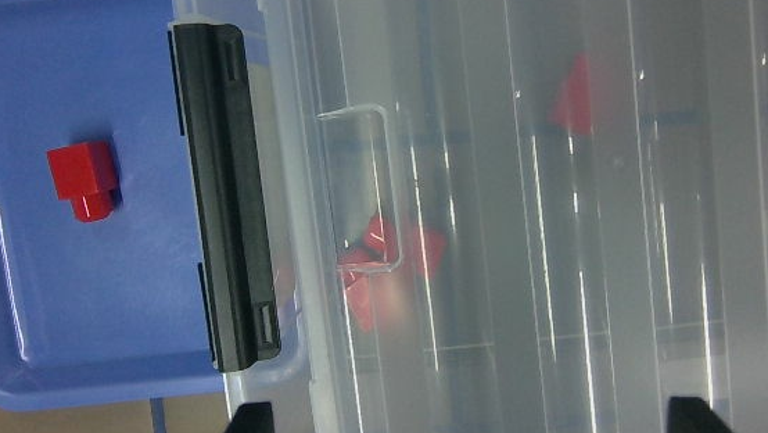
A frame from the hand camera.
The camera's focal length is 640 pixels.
Operator: What's the range from the camera to the red block @ (85, 178)?
Robot: 478 millimeters
Operator: I'm aiming for the red block @ (85, 178): left or right from here?
Robot: left
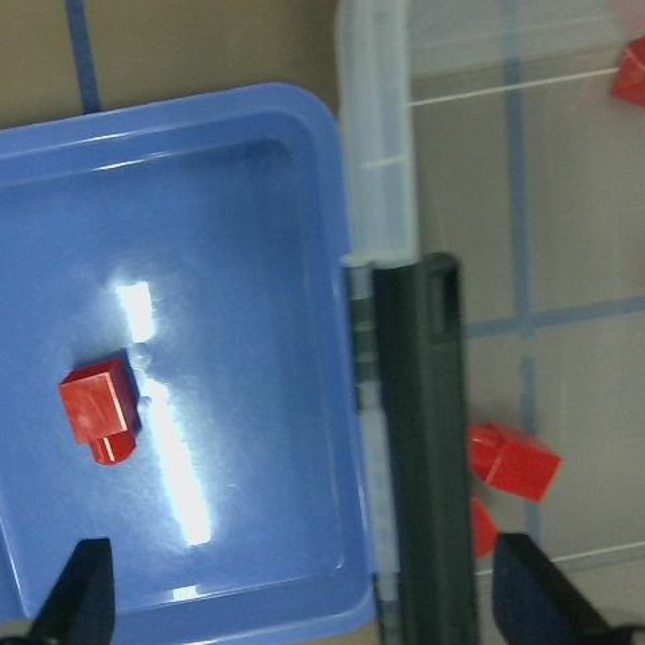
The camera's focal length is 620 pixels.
Operator: What's the range from the camera to the red block @ (96, 393)?
Robot: 345 millimeters
Operator: I'm aiming for the red block @ (96, 393): left or right from here?
Robot: left
